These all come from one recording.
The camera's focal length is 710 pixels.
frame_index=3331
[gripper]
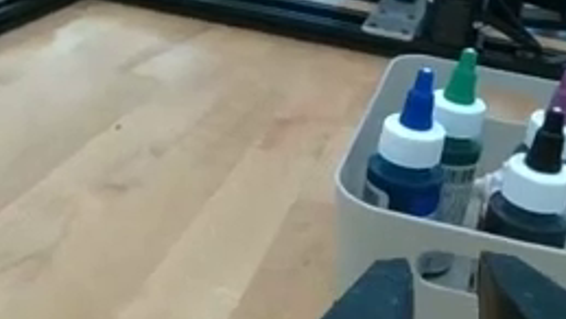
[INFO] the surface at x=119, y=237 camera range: 38.1 cm
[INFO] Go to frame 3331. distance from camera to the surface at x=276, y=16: 69.1 cm
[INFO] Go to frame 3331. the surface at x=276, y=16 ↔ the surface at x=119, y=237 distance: 36.6 cm
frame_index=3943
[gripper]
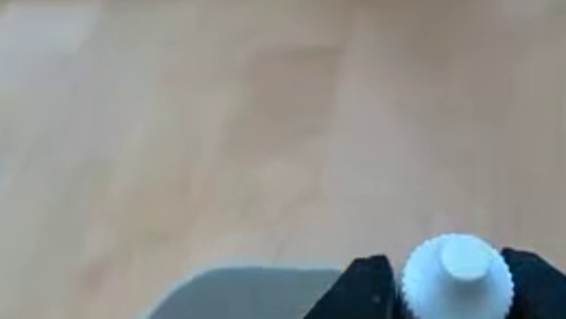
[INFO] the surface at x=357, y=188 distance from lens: 27.6 cm
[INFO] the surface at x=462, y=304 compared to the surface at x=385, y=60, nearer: the surface at x=462, y=304
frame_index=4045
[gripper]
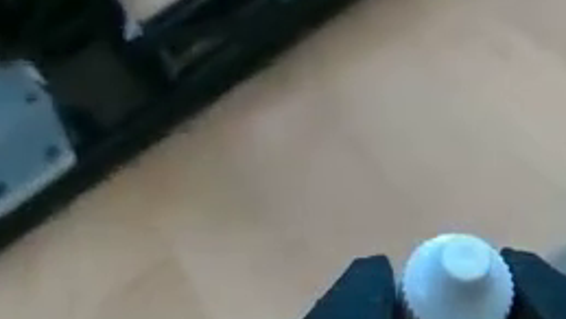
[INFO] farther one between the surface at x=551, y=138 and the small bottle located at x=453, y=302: the surface at x=551, y=138
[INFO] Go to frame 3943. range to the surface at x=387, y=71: 30.8 cm
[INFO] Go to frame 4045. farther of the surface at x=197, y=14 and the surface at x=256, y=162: the surface at x=197, y=14
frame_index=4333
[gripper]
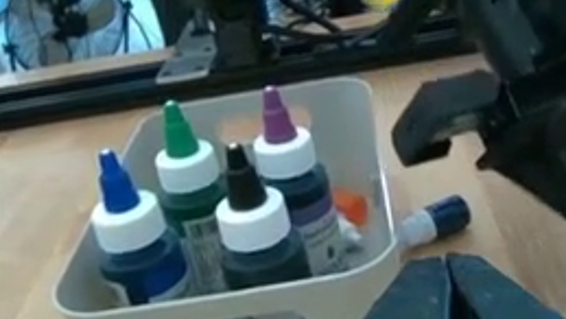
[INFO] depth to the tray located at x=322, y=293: 27.0 cm
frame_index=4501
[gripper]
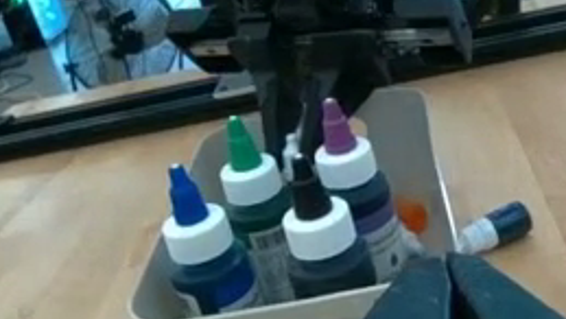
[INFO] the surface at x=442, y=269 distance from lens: 9.7 cm
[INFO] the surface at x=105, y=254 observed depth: 51.2 cm
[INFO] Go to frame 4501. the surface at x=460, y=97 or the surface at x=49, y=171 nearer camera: the surface at x=460, y=97
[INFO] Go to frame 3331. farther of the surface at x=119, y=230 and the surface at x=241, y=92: the surface at x=241, y=92
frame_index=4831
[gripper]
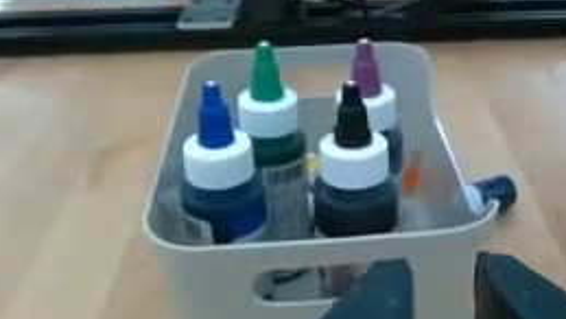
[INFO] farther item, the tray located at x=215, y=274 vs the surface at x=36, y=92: the surface at x=36, y=92
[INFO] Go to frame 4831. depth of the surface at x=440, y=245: 26.0 cm
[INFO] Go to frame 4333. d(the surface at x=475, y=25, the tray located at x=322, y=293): 15.8 cm
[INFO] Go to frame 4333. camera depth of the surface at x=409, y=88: 60.6 cm
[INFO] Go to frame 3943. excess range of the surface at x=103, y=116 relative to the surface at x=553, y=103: 6.9 cm
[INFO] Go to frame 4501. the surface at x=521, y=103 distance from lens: 55.0 cm
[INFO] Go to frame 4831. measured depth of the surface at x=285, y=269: 29.0 cm
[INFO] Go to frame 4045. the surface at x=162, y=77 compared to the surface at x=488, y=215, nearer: the surface at x=488, y=215
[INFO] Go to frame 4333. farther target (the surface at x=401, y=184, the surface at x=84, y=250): the surface at x=401, y=184
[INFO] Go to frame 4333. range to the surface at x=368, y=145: 41.9 cm
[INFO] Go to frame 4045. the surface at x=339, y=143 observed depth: 32.5 cm
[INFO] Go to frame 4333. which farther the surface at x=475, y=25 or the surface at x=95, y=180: the surface at x=95, y=180
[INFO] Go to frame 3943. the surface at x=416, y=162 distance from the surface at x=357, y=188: 2.5 cm
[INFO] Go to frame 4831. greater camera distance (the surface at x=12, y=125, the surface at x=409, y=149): the surface at x=12, y=125
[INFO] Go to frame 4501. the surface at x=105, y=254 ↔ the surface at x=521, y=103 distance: 33.4 cm
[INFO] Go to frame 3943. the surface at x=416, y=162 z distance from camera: 27.5 cm
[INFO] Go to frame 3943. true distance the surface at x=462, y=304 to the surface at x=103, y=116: 28.0 cm
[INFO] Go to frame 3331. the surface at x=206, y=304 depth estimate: 33.8 cm
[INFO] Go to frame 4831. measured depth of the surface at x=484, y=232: 26.1 cm
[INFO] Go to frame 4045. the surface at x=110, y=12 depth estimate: 33.6 cm
